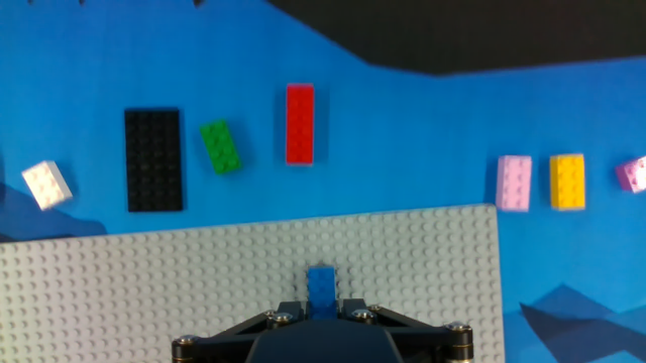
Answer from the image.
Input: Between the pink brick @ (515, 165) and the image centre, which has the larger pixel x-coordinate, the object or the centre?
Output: The object.
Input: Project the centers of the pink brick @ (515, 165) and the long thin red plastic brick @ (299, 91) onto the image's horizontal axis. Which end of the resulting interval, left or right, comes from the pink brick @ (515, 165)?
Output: Right.
